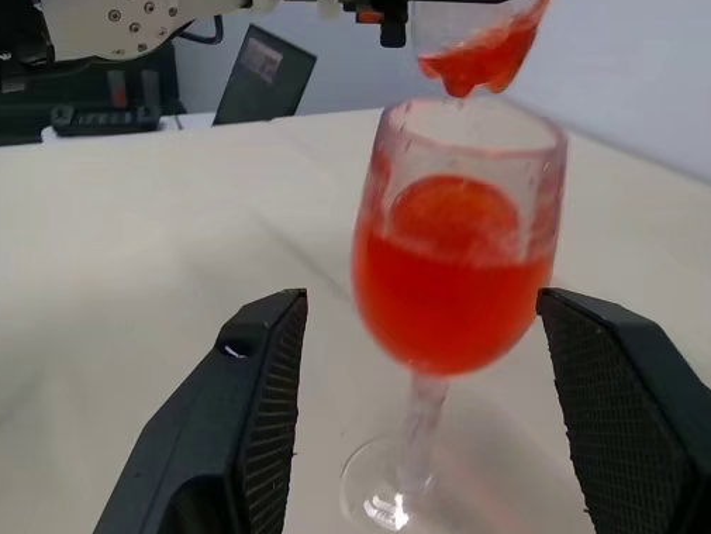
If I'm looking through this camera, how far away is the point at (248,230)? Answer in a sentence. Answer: The point at (248,230) is at a depth of 480 millimetres.
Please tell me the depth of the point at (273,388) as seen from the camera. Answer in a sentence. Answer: The camera is separated from the point at (273,388) by 74 millimetres.
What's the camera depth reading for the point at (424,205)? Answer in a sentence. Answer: From the viewpoint of this photo, the point at (424,205) is 169 millimetres away.
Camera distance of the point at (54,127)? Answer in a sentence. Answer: The distance between the lens and the point at (54,127) is 1043 millimetres.
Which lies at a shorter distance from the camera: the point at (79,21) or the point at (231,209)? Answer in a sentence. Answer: Of the point at (231,209) and the point at (79,21), the one nearer the lens is the point at (79,21).
